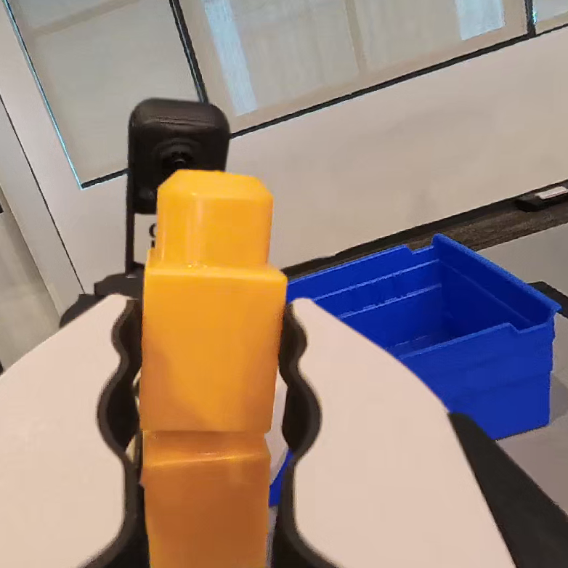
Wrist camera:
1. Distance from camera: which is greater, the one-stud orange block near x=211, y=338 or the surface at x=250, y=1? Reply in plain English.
The surface at x=250, y=1 is deeper.
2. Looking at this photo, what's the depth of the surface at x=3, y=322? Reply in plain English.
It's about 2.71 metres away.
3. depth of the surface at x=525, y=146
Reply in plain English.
I'd estimate 3.10 metres.
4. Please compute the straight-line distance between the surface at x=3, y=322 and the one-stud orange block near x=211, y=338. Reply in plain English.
Estimated: 2.93 metres.
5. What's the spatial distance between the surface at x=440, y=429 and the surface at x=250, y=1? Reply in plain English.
3.02 metres
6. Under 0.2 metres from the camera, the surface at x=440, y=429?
Yes.
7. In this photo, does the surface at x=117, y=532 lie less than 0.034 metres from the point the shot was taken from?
No.
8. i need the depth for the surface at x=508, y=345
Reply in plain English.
Around 0.42 metres.
